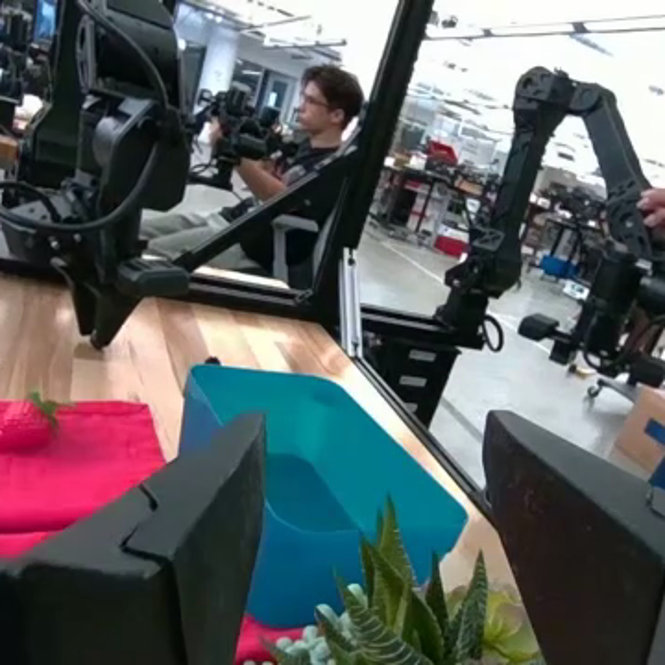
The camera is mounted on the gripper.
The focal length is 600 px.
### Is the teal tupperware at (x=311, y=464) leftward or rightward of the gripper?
Left

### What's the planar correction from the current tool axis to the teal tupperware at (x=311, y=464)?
Left by 2.8 centimetres, then down by 20.6 centimetres

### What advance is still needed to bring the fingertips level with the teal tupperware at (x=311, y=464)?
Around 32.4 centimetres

